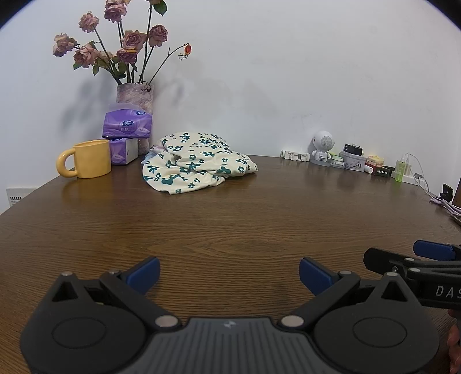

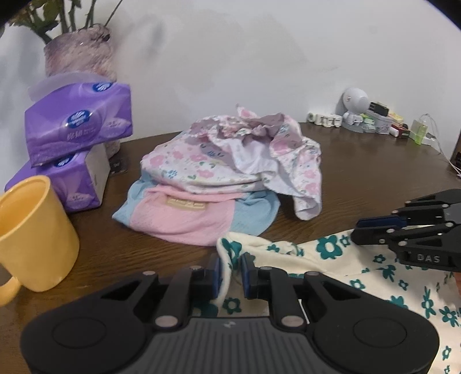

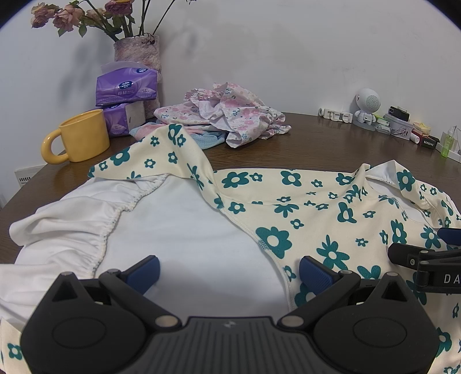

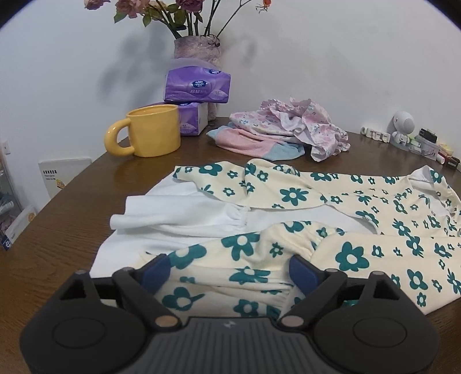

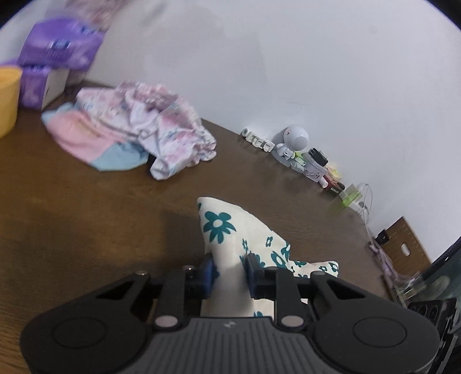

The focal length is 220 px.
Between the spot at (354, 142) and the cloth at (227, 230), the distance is 0.869 m.
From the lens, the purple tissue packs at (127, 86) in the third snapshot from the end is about 0.350 m away.
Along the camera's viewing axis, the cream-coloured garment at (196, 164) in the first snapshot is 0.442 m out.
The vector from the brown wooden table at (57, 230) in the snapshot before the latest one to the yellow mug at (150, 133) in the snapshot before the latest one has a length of 0.209 m.
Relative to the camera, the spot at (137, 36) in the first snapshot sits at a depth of 0.400 m.
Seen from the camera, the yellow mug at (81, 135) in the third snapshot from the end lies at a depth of 0.296 m.
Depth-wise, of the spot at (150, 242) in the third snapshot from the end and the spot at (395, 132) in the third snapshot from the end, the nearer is the spot at (150, 242) in the third snapshot from the end.
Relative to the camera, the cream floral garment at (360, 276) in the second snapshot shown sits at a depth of 0.175 m.
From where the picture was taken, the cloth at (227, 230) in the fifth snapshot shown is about 0.160 m away.
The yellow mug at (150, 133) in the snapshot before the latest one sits 0.320 m from the camera.
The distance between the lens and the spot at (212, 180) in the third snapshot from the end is 0.209 m.
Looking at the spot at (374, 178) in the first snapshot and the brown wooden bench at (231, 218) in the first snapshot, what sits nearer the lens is the brown wooden bench at (231, 218) in the first snapshot.
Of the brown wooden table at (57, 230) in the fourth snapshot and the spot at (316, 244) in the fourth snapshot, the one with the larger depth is the brown wooden table at (57, 230) in the fourth snapshot.
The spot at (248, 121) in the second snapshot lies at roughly 0.224 m from the camera.
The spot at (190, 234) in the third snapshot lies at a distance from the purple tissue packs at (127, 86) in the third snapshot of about 0.363 m.
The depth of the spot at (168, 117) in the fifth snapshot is 0.274 m.
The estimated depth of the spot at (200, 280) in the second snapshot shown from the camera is 0.100 m.
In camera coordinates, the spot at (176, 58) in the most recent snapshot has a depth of 0.426 m.
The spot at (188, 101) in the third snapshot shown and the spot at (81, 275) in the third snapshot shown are 0.361 m apart.
